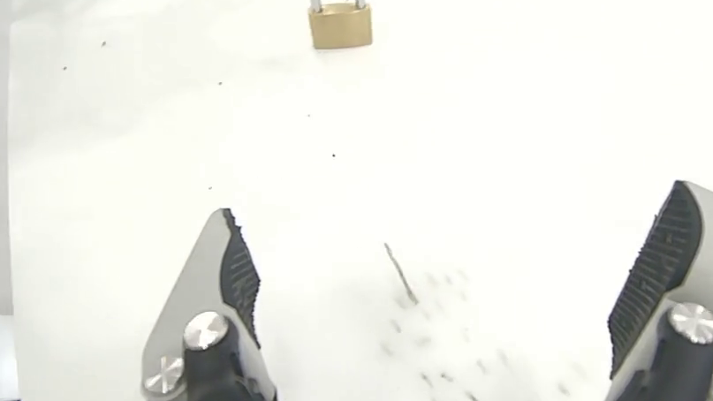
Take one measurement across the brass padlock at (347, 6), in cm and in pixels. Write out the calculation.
Physical size ≈ 4.4 cm
Endpoints: (309, 8), (369, 5)
Size in the image = √((369 − 309)² + (8 − 5)²) = 60 px
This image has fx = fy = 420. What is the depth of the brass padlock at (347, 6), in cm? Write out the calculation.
Depth = focal length × physical size / size in the image = 420 × 4.4 / 60 = 30.8 cm
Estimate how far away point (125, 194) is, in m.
0.250
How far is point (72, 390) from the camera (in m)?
0.192
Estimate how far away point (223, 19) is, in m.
0.337
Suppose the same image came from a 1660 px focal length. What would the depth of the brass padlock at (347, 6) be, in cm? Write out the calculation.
Depth = focal length × physical size / size in the image = 1660 × 4.4 / 60 = 121.7 cm
